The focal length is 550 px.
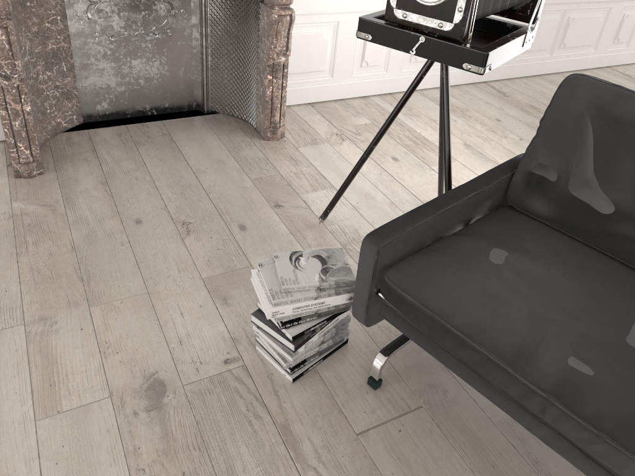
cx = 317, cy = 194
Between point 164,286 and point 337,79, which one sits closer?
point 164,286

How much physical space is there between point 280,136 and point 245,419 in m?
1.95

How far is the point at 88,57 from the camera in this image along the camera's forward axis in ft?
10.3

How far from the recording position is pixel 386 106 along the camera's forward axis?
3946 mm

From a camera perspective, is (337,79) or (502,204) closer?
(502,204)

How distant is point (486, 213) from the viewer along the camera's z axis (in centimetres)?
201

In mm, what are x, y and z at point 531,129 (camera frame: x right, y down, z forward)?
(1493, -454, 3831)

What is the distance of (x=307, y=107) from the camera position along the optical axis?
3.80 meters

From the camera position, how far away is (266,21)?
9.78 feet

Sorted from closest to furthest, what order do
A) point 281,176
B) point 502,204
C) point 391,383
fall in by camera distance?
point 391,383 < point 502,204 < point 281,176

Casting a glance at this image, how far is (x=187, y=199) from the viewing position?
8.89ft

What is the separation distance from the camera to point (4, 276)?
2.15 metres

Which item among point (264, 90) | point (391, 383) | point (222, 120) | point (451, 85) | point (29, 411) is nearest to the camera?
point (29, 411)

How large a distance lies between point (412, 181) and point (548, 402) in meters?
1.88

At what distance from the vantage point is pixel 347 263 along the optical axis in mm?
1837

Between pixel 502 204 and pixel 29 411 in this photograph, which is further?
pixel 502 204

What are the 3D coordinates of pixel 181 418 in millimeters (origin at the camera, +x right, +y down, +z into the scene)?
(-421, 693, 1697)

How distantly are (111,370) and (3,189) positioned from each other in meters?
1.32

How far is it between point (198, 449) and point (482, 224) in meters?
1.15

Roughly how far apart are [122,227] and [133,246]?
15 cm

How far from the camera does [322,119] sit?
3.65m

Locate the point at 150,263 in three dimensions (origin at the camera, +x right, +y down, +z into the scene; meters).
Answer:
(-0.70, 0.29, 2.29)

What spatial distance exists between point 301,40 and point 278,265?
2.16m
